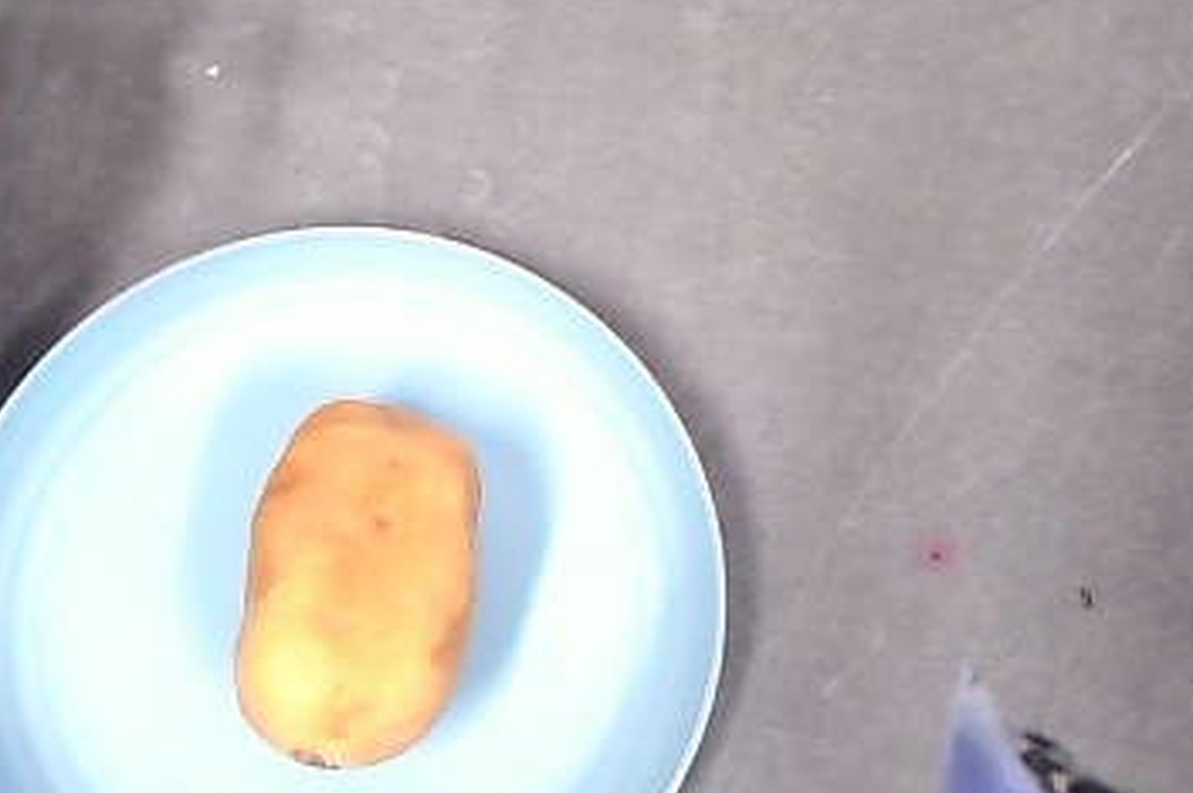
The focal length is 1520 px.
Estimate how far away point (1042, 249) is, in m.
0.42
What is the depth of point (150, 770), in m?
0.39
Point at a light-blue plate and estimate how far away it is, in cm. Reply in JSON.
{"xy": [99, 560], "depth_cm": 40.9}
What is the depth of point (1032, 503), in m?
0.40
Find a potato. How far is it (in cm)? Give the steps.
Location: (360, 577)
Opposite edges: (250, 572), (472, 598)
Size in the image = √((472 - 250)² + (598 - 572)²) = 224 px
Real size ≈ 5.2 cm
Depth = focal length × real size / size in the image = 1520 × 5.2 / 224 = 35.3 cm
